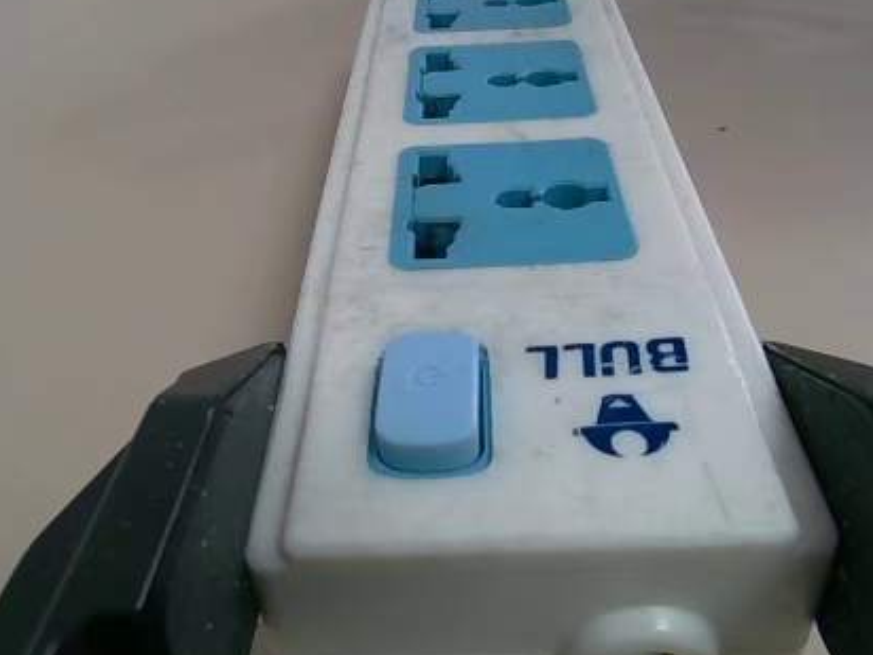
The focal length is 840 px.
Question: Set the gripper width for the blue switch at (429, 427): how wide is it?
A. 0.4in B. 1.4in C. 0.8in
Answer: A

